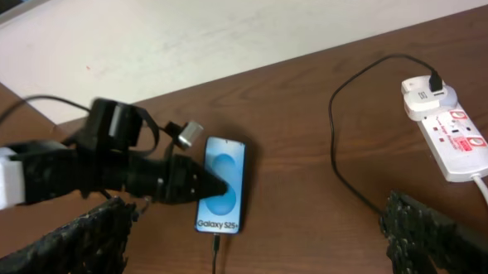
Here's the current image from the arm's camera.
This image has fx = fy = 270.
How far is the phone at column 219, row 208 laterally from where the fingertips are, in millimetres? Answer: It comes to 50 mm left.
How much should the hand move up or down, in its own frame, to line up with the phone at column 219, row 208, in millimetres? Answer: Move 240 mm down.
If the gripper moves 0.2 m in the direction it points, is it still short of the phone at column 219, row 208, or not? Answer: Yes
